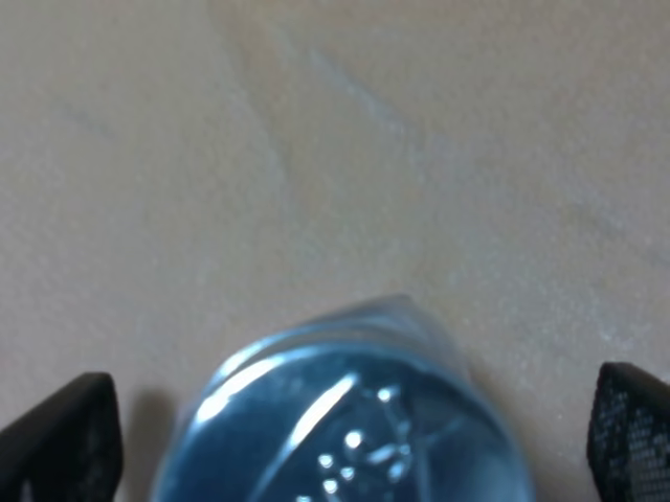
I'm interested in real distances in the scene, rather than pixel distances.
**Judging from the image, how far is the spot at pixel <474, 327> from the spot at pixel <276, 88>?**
6.9 centimeters.

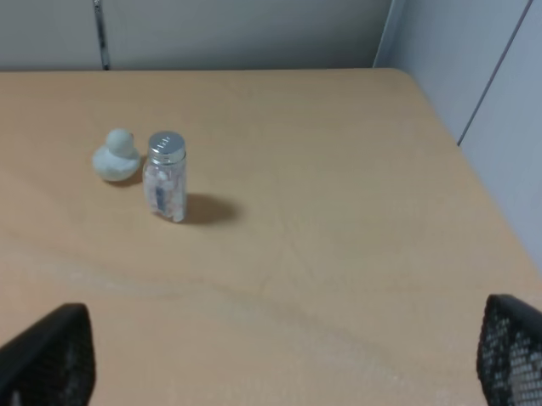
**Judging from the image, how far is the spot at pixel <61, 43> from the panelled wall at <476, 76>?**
47.8 centimeters.

